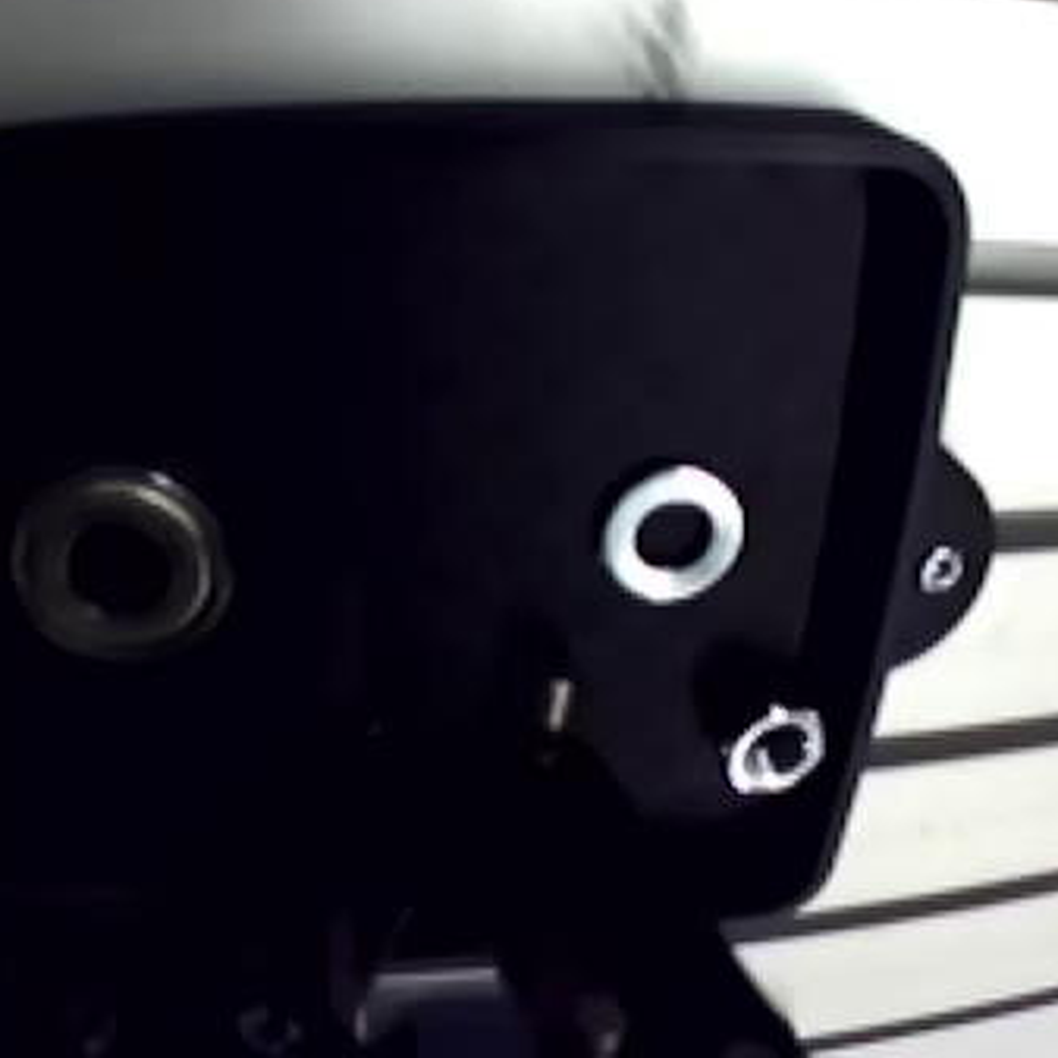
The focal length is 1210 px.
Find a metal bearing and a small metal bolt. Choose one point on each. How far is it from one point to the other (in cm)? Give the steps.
Metal bearing: pixel (130, 497), depth ~ 17.4 cm
Small metal bolt: pixel (943, 566), depth ~ 18.8 cm
Difference across the image ~ 13.3 cm
Depth difference = 18.8 - 17.4 = 1.4 cm
Total distance = sqrt(difference across the image**2 + depth difference**2) = sqrt(13.3**2 + 1.4**2) = 13.4 cm
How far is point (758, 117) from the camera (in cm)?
15.4
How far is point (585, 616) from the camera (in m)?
0.195
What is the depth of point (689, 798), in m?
0.213
